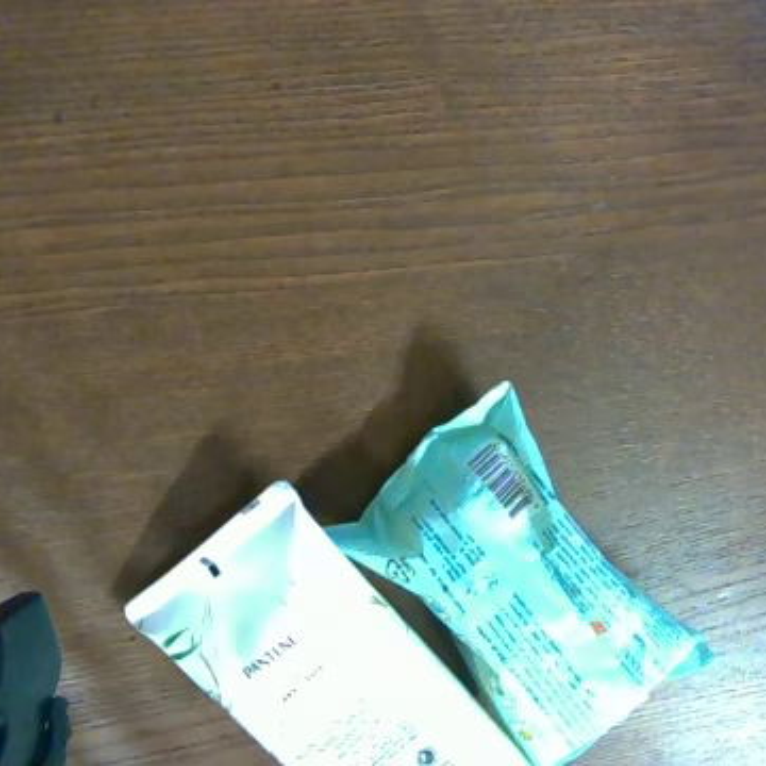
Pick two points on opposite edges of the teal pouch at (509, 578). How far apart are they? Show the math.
Real span ≈ 11.1 cm
Endpoints: (414, 452), (618, 722)
Apparent span = √((618 − 414)² + (722 − 452)²) = 338 px
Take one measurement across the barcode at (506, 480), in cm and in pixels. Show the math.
Real span ≈ 2.4 cm
Endpoints: (481, 449), (527, 507)
Apparent span = √((527 − 481)² + (507 − 449)²) = 74 px
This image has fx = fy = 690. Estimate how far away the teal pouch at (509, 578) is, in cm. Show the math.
Distance from the camera = focal length × real span ÷ apparent span = 690 × 11.1 ÷ 338 = 22.7 cm
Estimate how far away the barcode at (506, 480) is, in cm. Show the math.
Distance from the camera = focal length × real span ÷ apparent span = 690 × 2.4 ÷ 74 = 22.4 cm
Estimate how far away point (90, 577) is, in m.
0.233
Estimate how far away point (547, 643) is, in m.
0.218
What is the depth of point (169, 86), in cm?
21.4
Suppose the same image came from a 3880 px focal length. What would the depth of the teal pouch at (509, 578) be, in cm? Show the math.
Distance from the camera = focal length × real span ÷ apparent span = 3880 × 11.1 ÷ 338 = 127.4 cm
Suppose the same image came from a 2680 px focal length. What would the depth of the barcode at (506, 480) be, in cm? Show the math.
Distance from the camera = focal length × real span ÷ apparent span = 2680 × 2.4 ÷ 74 = 86.9 cm
